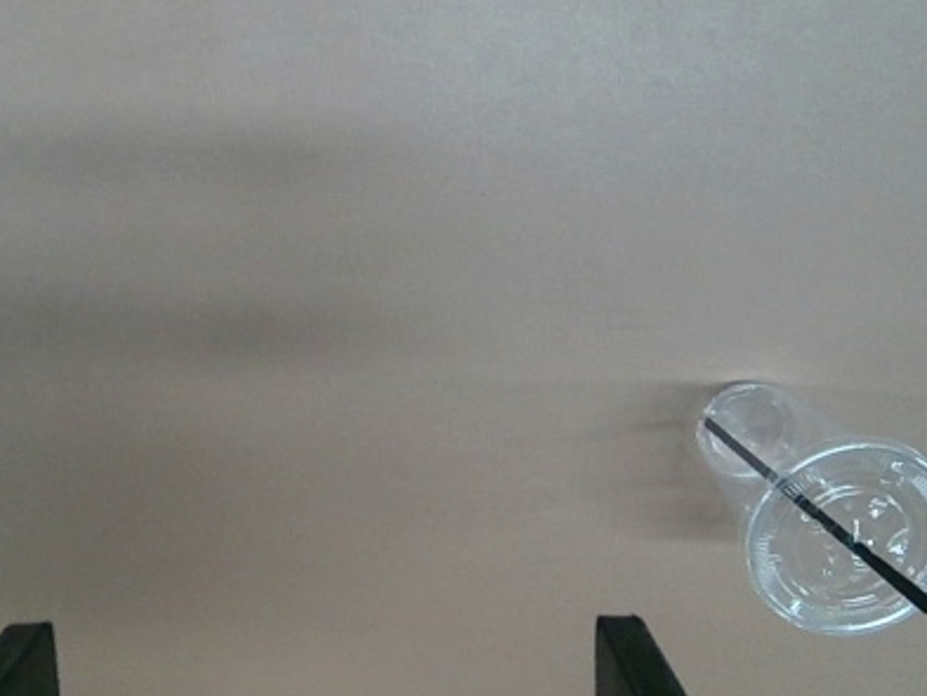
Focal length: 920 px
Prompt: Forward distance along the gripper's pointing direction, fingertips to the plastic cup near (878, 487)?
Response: 24.1 cm

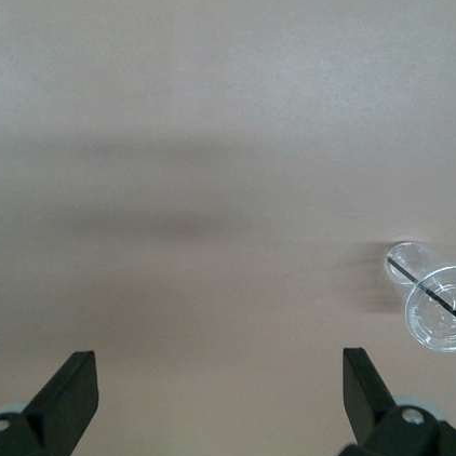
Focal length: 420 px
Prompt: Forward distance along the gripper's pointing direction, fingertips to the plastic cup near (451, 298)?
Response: 26.1 cm

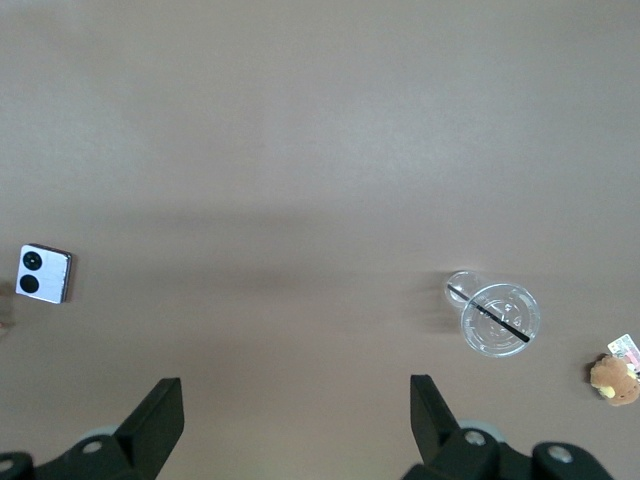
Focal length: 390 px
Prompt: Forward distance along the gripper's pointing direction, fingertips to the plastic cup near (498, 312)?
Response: 32.0 cm

